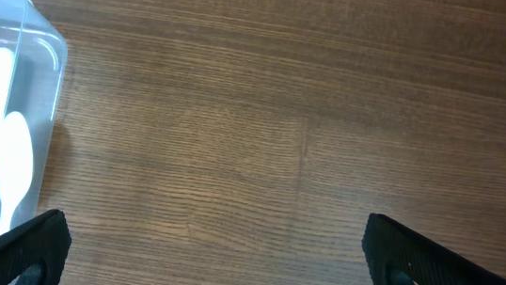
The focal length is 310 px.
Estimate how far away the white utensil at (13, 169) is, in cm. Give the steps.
True size ~ 6.6 cm
Opposite edges: (13, 112), (13, 212)
Apparent size = 212 - 112 = 100 px
Depth = focal length * true size / apparent size = 310 * 6.6 / 100 = 20.5 cm
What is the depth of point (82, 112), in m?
0.23
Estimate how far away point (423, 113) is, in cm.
23.9
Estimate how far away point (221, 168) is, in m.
0.23
